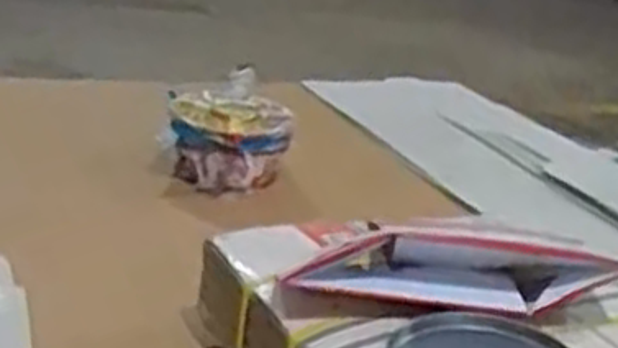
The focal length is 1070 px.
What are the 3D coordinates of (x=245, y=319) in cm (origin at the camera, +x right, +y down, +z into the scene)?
(-6.3, 14.6, 108.5)

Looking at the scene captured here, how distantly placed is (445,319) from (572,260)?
0.533 ft

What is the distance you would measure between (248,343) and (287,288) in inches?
4.84

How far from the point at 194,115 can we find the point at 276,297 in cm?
76.0

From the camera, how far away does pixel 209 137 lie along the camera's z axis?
5.442 feet

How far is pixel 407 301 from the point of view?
100.6cm

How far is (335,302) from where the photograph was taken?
1010 mm

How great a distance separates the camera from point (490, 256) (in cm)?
105.3

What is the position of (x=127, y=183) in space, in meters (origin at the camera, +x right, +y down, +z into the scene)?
(-0.307, 0.016, 1.867)

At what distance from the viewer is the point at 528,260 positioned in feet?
3.438

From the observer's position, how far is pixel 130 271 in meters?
1.793

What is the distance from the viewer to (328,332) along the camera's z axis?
3.247 ft

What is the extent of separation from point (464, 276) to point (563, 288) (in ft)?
0.333

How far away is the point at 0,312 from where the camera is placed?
1.199m

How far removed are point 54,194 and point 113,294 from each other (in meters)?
0.194

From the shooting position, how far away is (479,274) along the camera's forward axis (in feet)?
3.463

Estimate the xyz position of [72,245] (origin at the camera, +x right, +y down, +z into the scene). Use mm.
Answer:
(-384, 117, 1804)

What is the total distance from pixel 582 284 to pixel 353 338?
0.225m
